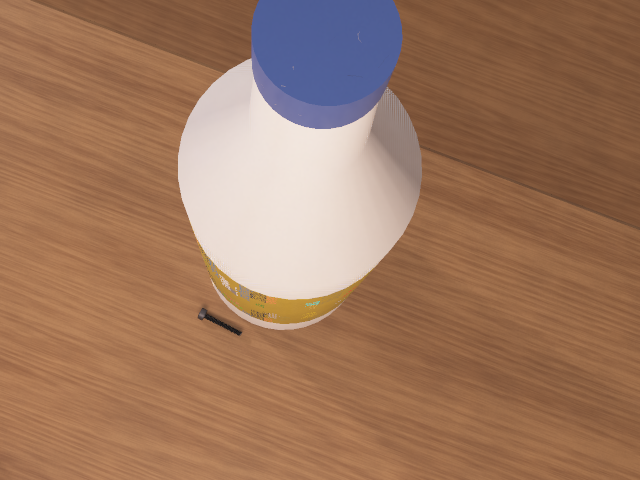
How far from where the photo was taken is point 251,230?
11.26 inches

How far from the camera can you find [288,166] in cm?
25.0

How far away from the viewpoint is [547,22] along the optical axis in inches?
59.42

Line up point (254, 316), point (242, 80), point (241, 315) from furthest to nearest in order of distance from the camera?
point (241, 315) > point (254, 316) > point (242, 80)

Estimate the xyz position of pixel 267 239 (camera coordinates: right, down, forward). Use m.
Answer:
(-0.015, 0.000, 0.286)

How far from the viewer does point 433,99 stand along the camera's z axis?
1.48 metres

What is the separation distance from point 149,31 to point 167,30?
0.086ft

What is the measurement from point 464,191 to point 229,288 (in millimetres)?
169

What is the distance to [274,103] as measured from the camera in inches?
8.22

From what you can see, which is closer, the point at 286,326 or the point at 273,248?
the point at 273,248

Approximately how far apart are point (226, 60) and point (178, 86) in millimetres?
982

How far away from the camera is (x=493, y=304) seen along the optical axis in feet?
1.64

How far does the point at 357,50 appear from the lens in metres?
0.20

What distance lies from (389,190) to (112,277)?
236mm

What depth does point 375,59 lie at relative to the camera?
19.9cm

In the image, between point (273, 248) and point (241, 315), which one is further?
point (241, 315)

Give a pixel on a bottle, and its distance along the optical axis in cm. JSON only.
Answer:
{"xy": [302, 161], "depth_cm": 24.2}

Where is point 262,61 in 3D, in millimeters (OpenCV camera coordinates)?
(-11, -35, 198)
